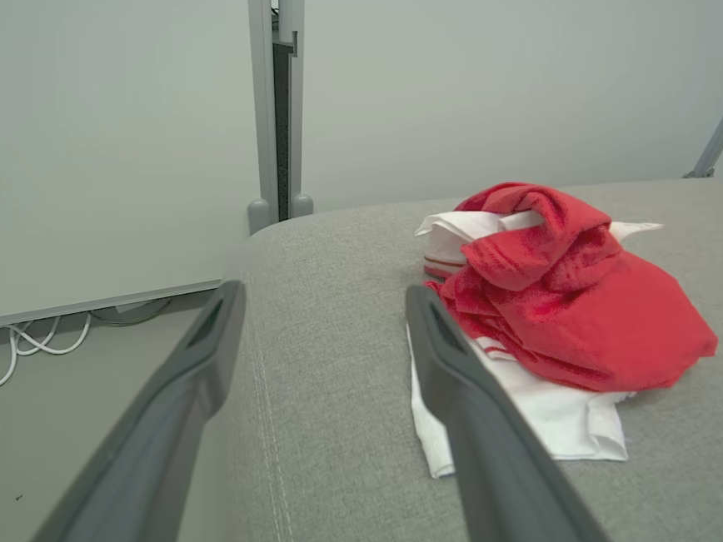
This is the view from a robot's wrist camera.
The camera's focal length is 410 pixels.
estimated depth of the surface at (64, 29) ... 17.9in
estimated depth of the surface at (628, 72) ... 31.7in
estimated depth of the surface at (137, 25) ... 19.0in
